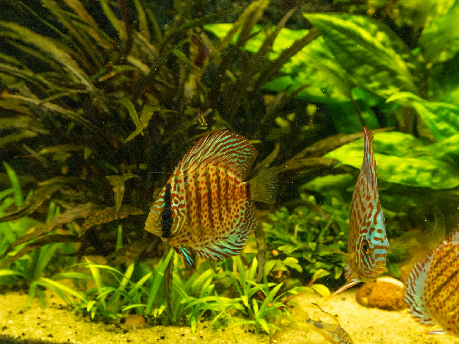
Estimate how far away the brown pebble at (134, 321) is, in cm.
128.5
